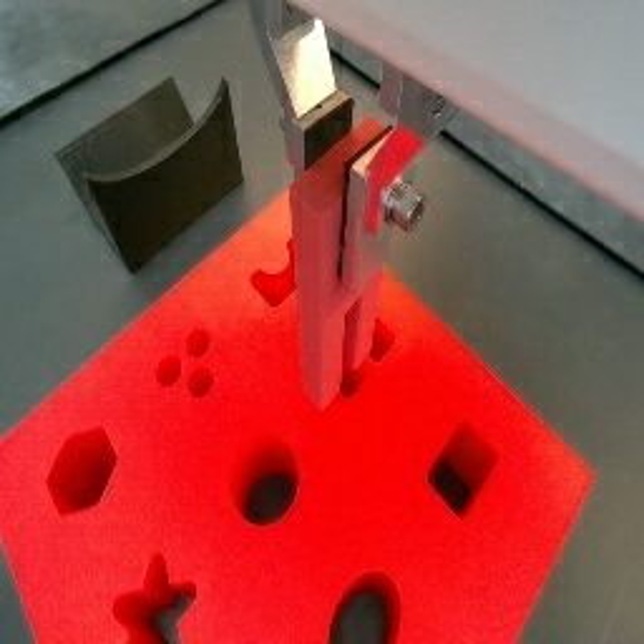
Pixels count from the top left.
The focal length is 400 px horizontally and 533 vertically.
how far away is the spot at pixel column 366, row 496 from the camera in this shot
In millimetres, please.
194 millimetres

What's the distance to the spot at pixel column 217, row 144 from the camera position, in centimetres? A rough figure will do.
32 centimetres

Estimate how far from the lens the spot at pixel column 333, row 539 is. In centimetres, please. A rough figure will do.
19 centimetres

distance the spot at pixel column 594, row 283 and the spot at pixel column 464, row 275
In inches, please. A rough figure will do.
4 inches

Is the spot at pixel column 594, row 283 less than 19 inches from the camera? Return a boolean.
true

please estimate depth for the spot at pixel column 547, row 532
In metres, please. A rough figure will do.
0.19 metres

